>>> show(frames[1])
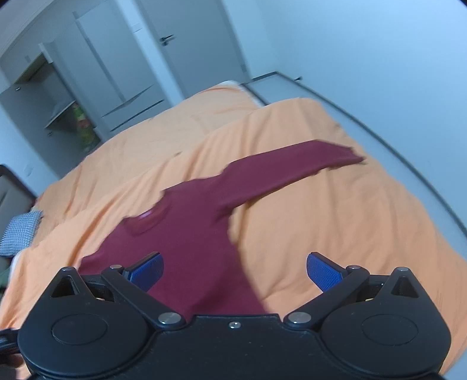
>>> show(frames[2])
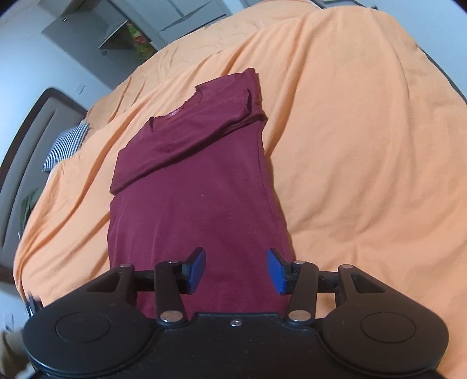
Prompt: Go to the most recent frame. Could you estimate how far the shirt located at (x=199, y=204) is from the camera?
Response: 35.1cm

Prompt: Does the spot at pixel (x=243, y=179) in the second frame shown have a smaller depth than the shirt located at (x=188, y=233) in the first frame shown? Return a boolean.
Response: True

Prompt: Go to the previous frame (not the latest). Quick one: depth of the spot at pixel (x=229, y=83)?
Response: 137.7cm

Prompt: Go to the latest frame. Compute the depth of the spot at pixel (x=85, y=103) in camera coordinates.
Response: 198.3cm

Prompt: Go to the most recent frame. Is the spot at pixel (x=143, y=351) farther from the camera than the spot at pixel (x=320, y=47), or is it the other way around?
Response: The spot at pixel (x=320, y=47)

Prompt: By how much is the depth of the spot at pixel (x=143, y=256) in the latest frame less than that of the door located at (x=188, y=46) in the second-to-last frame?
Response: 182.7cm

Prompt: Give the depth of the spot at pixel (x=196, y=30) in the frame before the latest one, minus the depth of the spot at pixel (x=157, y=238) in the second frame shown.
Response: 171.5cm

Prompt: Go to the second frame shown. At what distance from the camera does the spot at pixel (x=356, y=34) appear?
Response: 34.3cm

